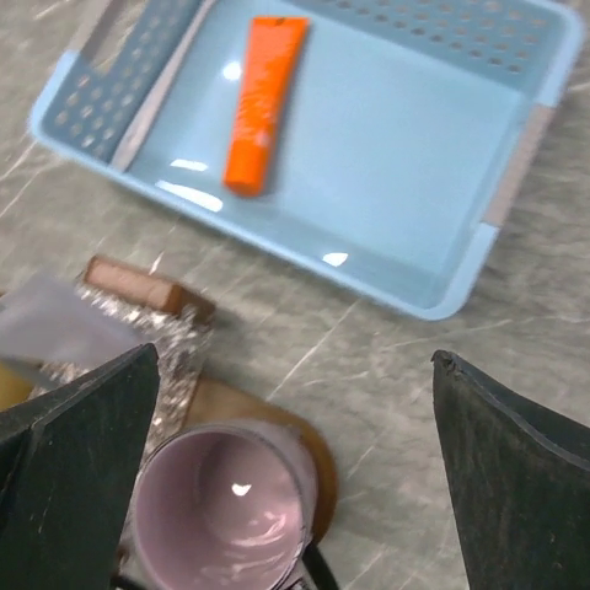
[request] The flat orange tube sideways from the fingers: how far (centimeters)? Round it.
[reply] Left 3cm.
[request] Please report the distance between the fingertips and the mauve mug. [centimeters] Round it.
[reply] Approximately 22cm.
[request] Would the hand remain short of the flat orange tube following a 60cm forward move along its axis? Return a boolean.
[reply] False
